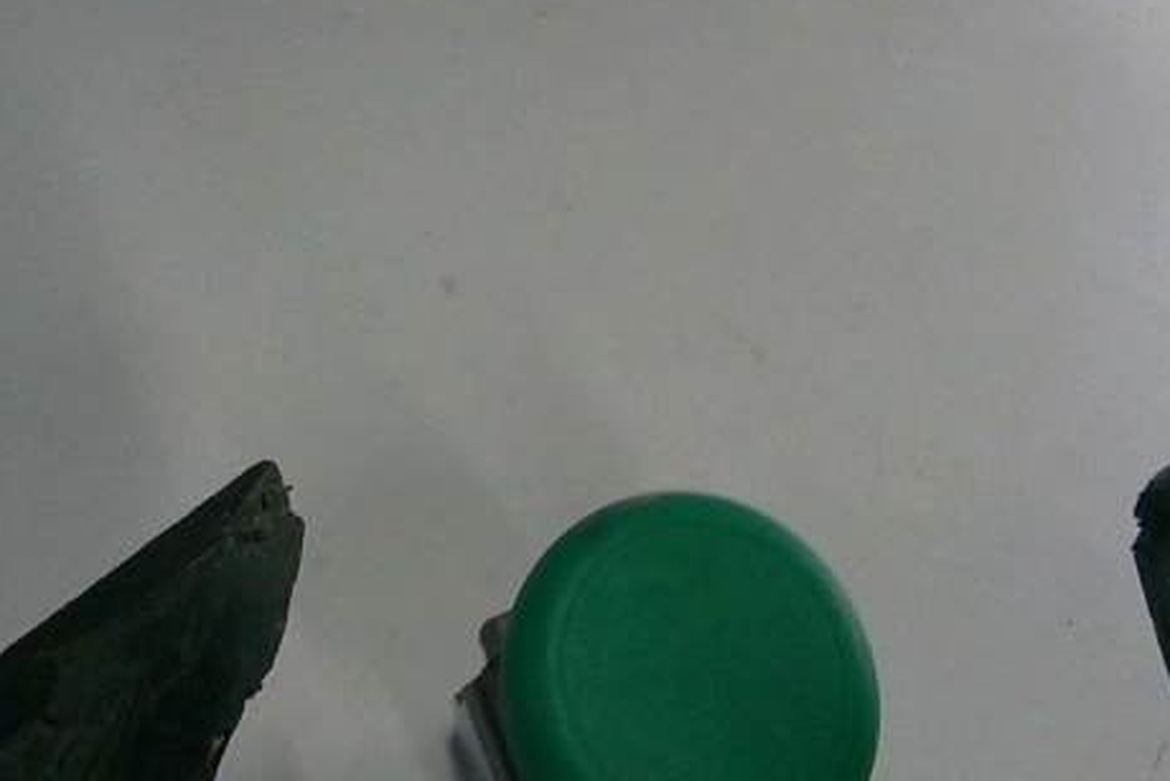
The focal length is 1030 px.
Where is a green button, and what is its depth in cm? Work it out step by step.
Position in the image: (690, 685)
Edges: (502, 677), (876, 677)
Apparent span = 876 - 502 = 374 px
Actual span ~ 3.5 cm
Distance from the camera = focal length * actual span / apparent span = 1030 * 3.5 / 374 = 9.6 cm
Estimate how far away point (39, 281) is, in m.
0.19
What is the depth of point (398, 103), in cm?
23.2
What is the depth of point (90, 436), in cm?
17.2
